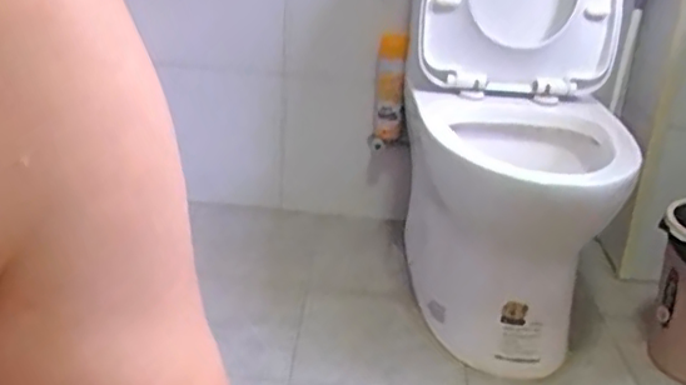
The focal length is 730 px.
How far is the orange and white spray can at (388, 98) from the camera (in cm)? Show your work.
Edge pixels: (387, 32), (384, 146)
True size ~ 28.8 cm
Size in pixels = sqrt((387 - 384)**2 + (146 - 32)**2) = 114 px
Distance = focal length * true size / size in pixels = 730 * 28.8 / 114 = 184.4 cm
